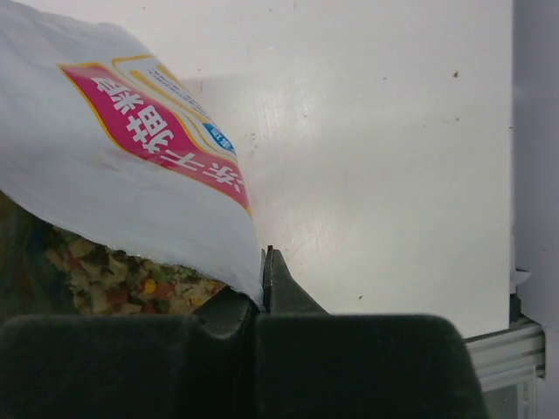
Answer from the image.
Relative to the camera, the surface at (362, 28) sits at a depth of 15.7 inches.
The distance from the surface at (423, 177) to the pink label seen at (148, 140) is 15.7 inches.
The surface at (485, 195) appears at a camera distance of 18.3 inches.
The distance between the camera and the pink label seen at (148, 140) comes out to 4.9 inches.
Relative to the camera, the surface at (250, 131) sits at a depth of 15.8 inches.
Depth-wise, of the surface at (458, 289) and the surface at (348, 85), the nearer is the surface at (348, 85).
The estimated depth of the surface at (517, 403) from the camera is 21.2 inches.
